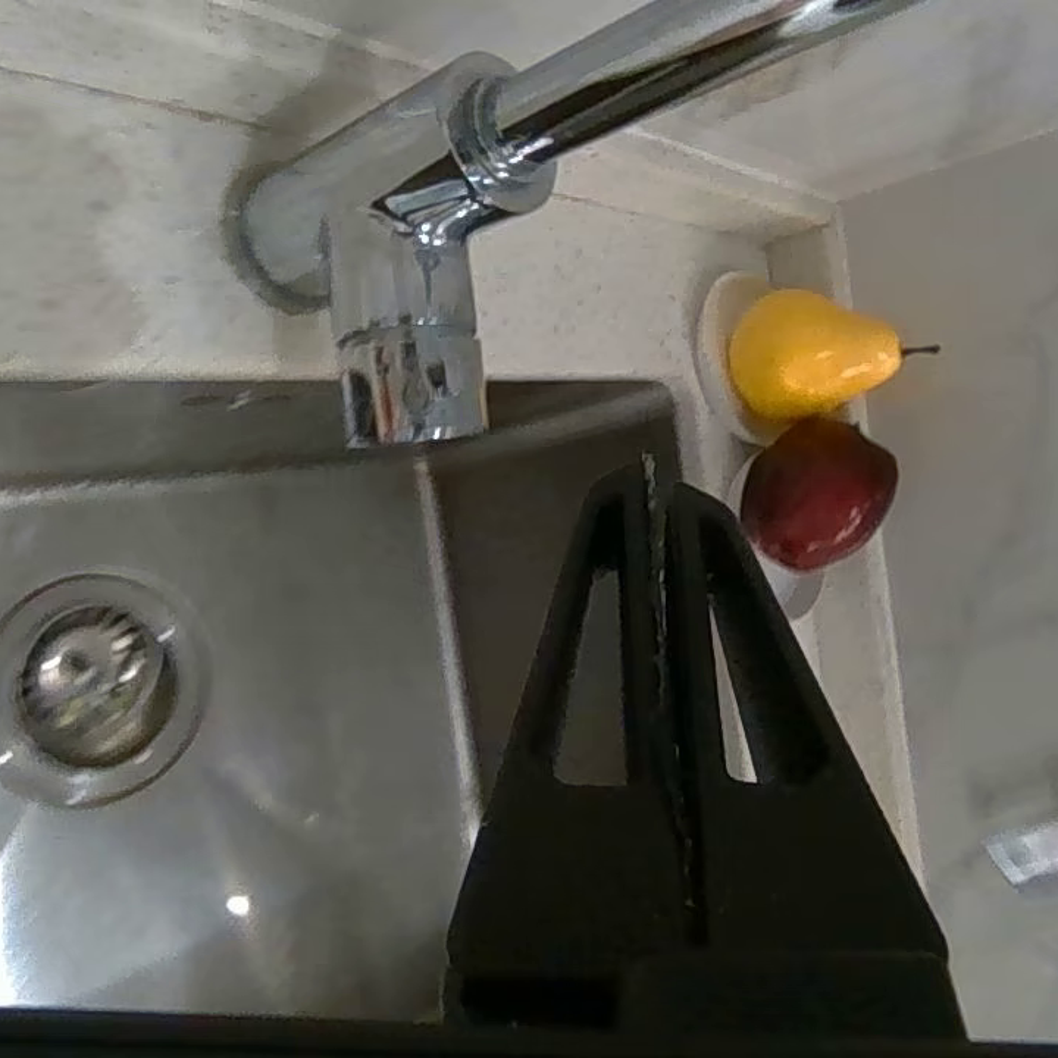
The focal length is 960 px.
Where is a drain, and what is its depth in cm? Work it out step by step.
Pixel: (87, 688)
Endpoints: (87, 576), (87, 804)
Apparent size = 804 - 576 = 228 px
Actual size ≈ 11.8 cm
Distance = focal length × actual size / apparent size = 960 × 11.8 / 228 = 49.7 cm
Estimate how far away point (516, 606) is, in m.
0.62
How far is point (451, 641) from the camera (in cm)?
66.2
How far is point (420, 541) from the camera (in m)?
0.66
